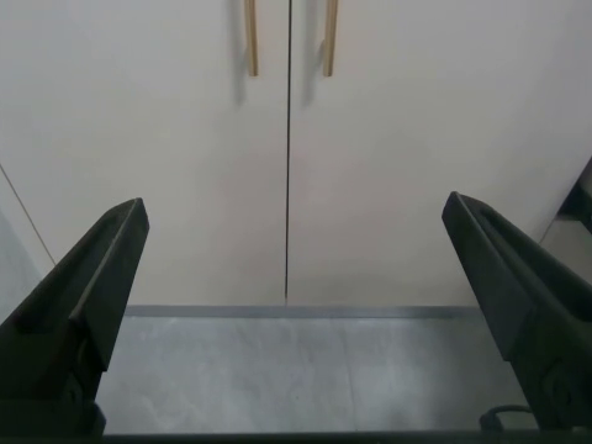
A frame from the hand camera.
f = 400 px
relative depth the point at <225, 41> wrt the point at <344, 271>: -26.3 cm
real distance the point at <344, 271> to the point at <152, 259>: 31.6 cm
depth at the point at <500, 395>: 73.8 cm
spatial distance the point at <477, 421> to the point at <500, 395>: 6.9 cm
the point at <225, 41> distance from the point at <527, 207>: 48.2 cm
